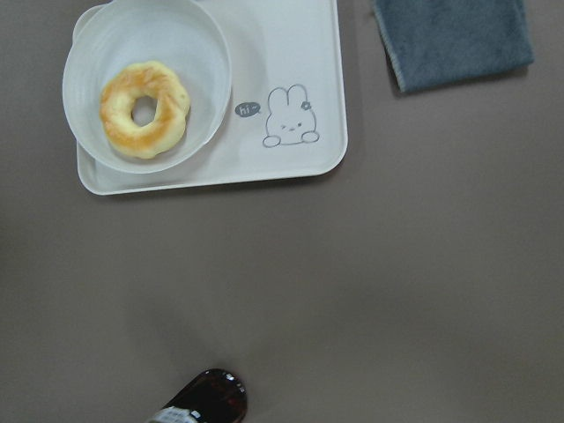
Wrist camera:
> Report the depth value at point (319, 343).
about 41.1 centimetres
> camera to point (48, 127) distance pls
about 49.2 centimetres
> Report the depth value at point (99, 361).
about 46.2 centimetres
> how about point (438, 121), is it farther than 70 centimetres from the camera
no
